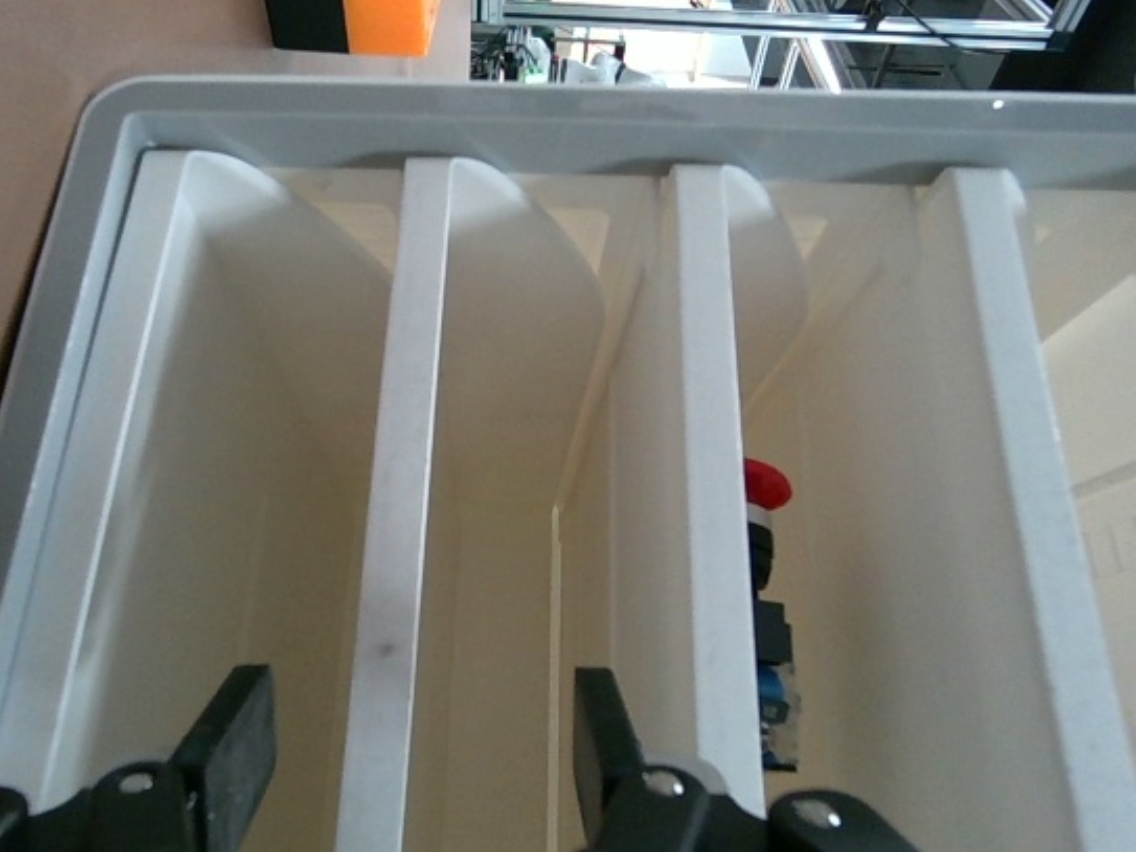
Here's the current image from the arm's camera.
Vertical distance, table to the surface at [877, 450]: 8.3 inches
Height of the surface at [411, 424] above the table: 3.6 inches
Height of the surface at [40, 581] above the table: 0.8 inches
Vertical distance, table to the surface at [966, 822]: 8.4 inches
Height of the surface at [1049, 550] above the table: 8.7 inches
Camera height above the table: 4.4 inches
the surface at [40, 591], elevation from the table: 0.8 inches
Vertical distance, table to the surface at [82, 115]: 0.0 inches
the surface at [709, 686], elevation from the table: 6.0 inches
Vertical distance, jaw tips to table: 3.9 inches
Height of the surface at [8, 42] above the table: 0.0 inches
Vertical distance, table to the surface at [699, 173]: 6.0 inches
